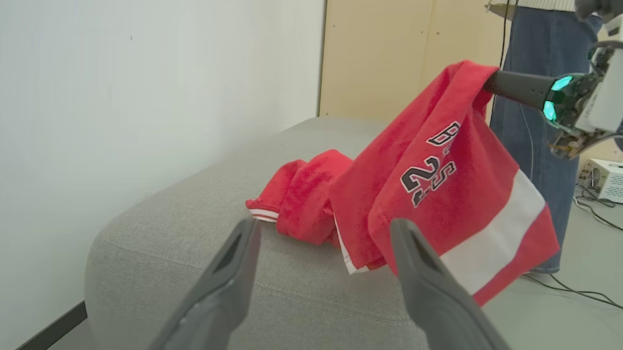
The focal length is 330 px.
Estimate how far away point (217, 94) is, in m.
1.005
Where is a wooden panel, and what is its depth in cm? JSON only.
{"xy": [387, 29], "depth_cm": 154.7}
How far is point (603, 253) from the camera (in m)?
1.147
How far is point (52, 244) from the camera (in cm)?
63.1
